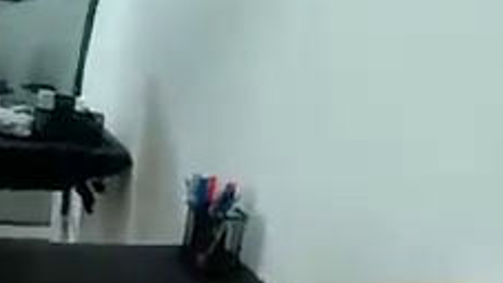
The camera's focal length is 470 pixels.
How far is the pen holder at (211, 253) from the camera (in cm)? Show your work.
True size: about 8.9 cm
Edges: (184, 238), (243, 247)
Size in the image = sqrt((243 - 184)^2 + (247 - 238)^2) = 60 px
Distance = focal length * true size / size in the image = 470 * 8.9 / 60 = 69.7 cm
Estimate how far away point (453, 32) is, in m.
0.425
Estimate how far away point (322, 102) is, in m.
0.600
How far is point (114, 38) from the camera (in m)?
1.698
